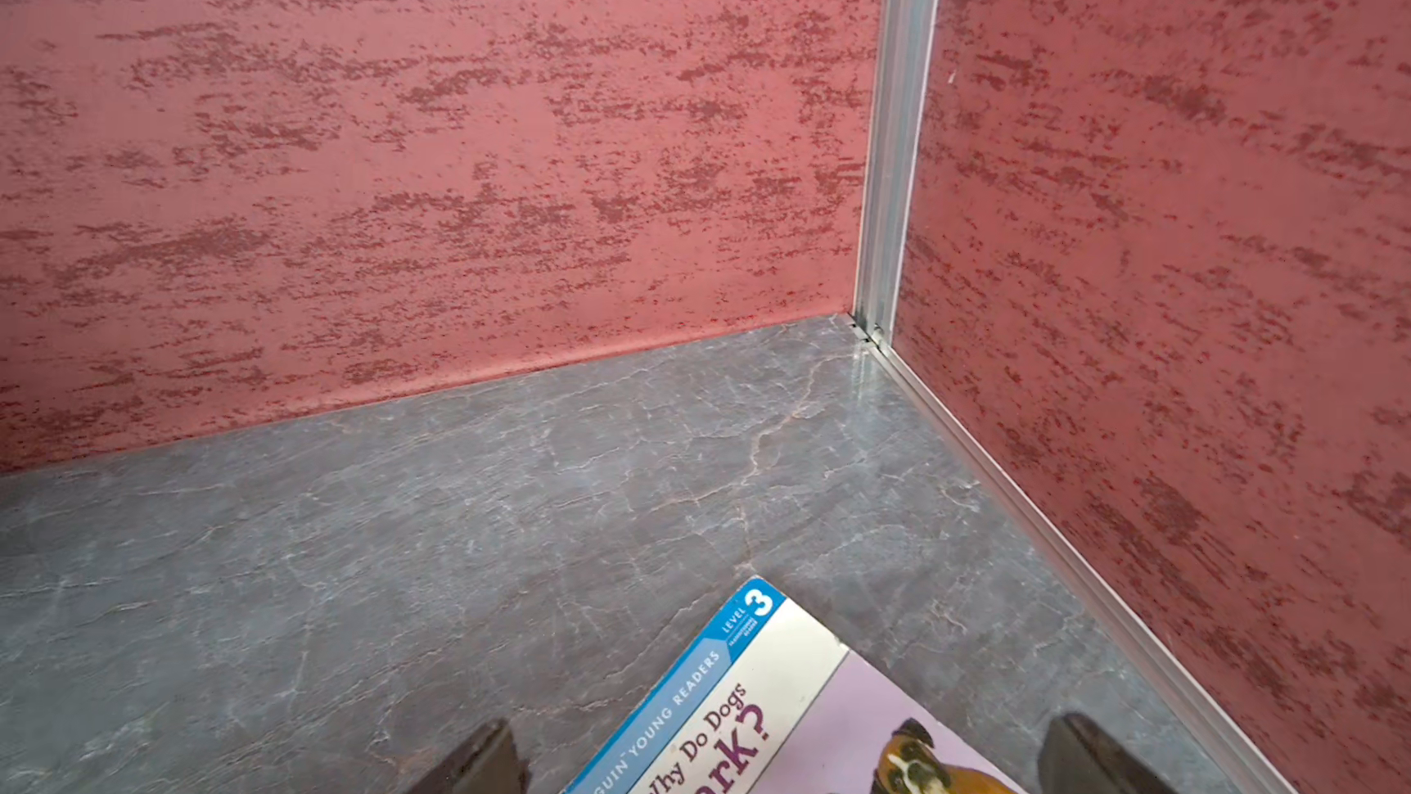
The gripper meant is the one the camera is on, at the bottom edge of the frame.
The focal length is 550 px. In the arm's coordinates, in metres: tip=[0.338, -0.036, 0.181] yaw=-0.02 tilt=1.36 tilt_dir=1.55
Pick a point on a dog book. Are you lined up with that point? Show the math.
Dog book: at (766, 788)
Where the gripper would land if lowered vertically: below the picture
Error right in the picture ≈ -0.009 m
Error up in the picture ≈ 0.054 m
Picture right, in the arm's axes = (cos(yaw), sin(yaw)) = (cos(-0.02), sin(-0.02)) = (1.000, -0.020)
Picture up, in the arm's axes = (-sin(yaw), cos(yaw)) = (0.020, 1.000)
Move = error right * picture right + error up * picture up = -0.009 * (1.000, -0.020) + 0.054 * (0.020, 1.000) = (-0.008, 0.054) m
Target = tip + move = (0.338, -0.036) + (-0.008, 0.054) = (0.330, 0.018) m
Distance to move = sqrt((-0.008)^2 + 0.054^2) = 0.055 m
Lined up (within 0.02 m)? 0.055 >= 0.02, so no
